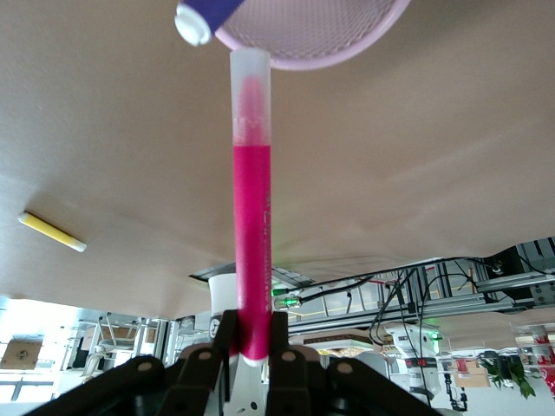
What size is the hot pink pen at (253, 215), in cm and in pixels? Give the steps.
Real size ~ 12.7 cm
Opposite edges: (249, 48), (257, 365)
Size in the image = sqrt((257 - 249)**2 + (365 - 48)**2) = 317 px
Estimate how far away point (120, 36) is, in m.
0.248
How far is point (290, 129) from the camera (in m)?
0.334
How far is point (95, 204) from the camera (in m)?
0.475
